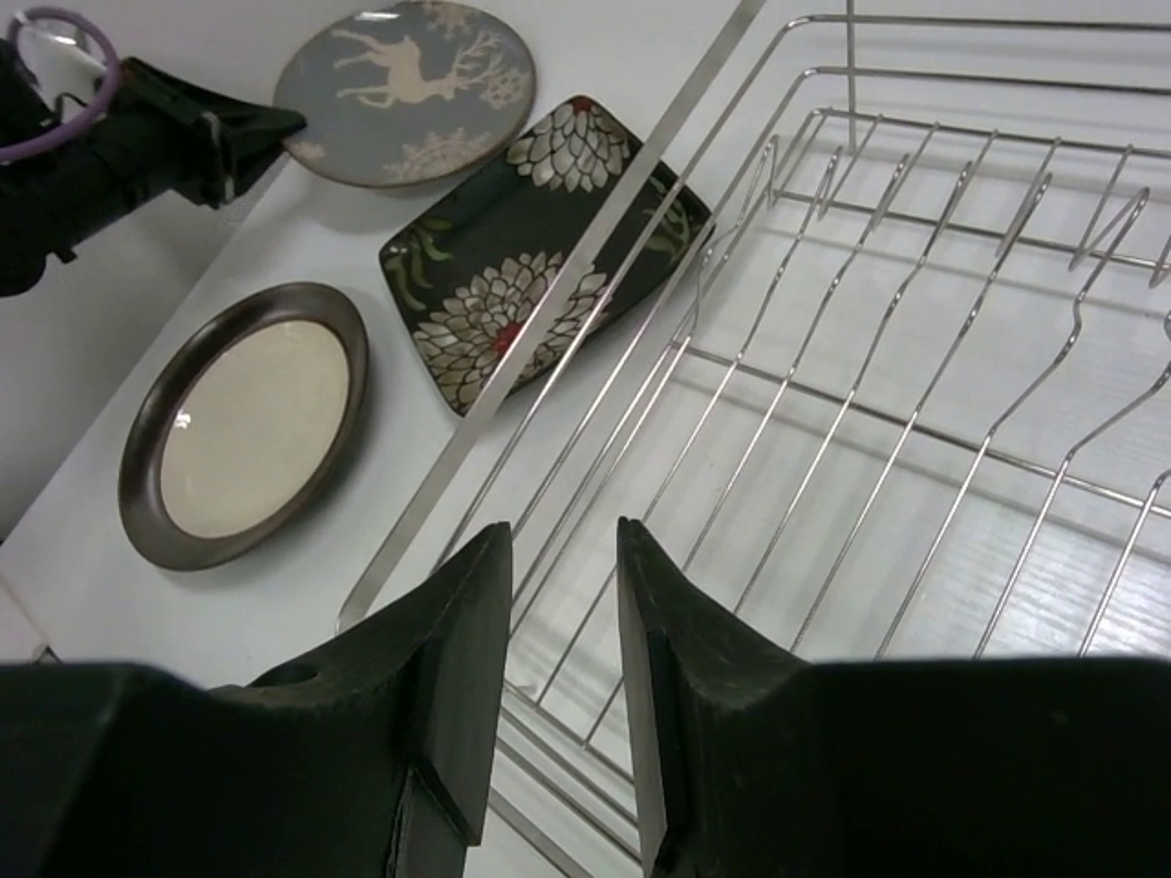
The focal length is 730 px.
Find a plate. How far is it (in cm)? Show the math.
Pixel: (408, 90)
Opposite edges: (307, 118), (533, 62)
Span in the image = sqrt((533 - 307)^2 + (118 - 62)^2) = 233 px
Actual span: about 18.7 cm
Distance = focal length * actual span / span in the image = 730 * 18.7 / 233 = 58.6 cm
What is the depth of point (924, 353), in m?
0.353
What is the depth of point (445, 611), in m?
0.095
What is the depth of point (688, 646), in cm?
8.3
